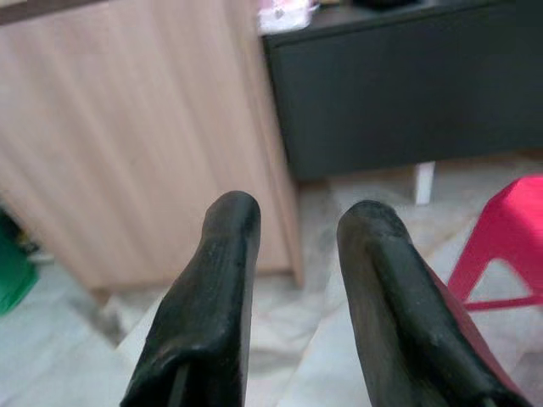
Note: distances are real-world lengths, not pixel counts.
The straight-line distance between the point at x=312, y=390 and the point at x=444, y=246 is 0.483 m.
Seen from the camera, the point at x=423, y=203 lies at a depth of 0.981 m.
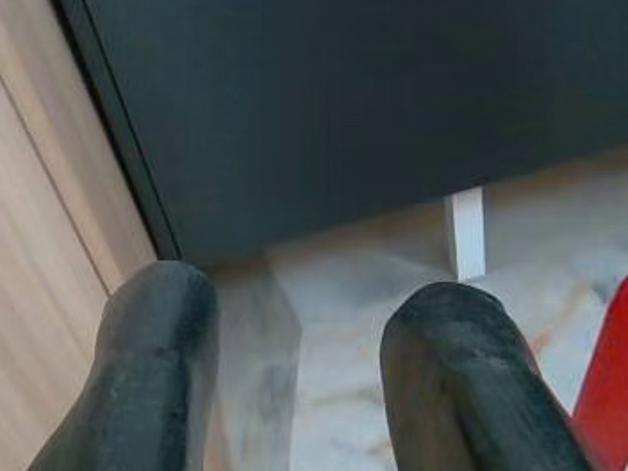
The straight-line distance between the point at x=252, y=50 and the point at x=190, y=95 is 0.066 m.
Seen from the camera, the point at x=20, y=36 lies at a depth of 0.443 m.
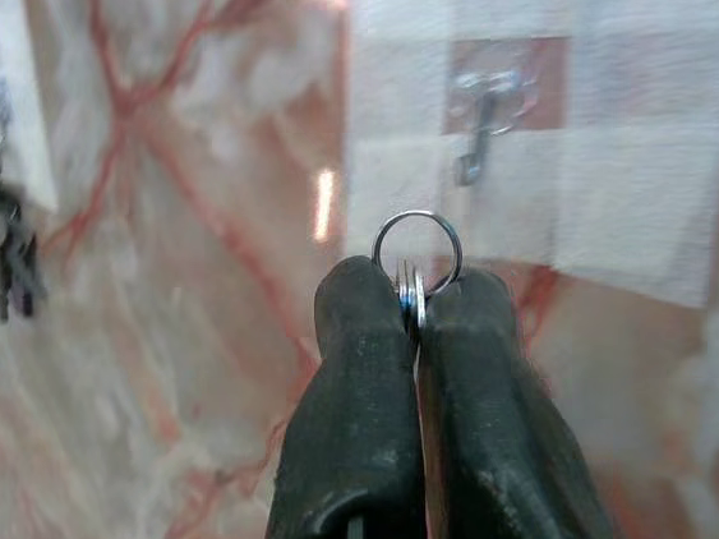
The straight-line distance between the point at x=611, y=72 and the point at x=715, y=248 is 0.046 m.
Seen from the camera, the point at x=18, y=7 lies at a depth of 0.256 m.
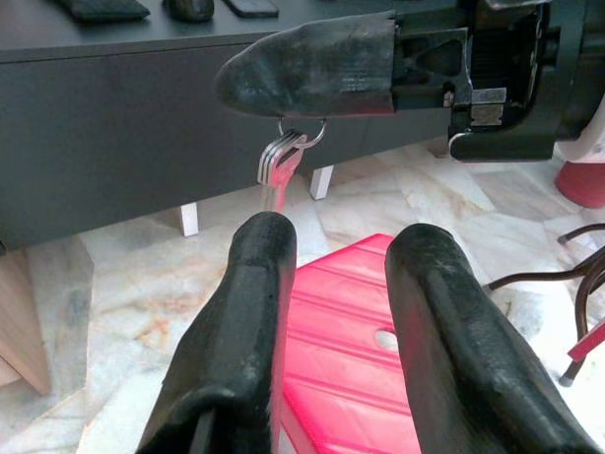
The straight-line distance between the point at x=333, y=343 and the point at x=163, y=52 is 0.455 m.
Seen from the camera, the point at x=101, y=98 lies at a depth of 0.556 m.
